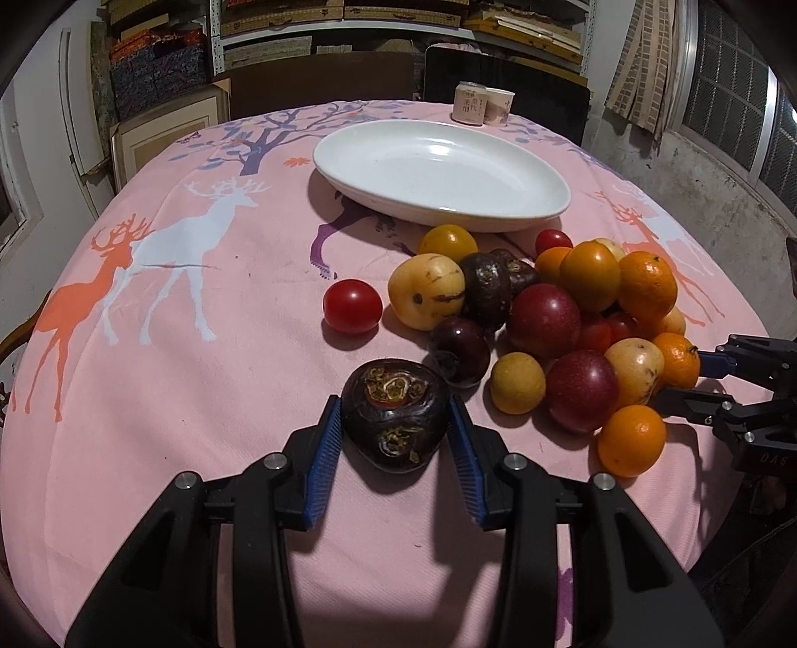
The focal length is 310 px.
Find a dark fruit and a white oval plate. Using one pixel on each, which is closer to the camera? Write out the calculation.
Dark fruit: pixel (458, 345), depth ~ 13.4 cm
White oval plate: pixel (433, 174), depth ~ 29.0 cm
Compare the depths: 13.4 < 29.0
Closer: dark fruit
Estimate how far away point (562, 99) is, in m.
1.126
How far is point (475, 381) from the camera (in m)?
0.135
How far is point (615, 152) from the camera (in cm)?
116.9
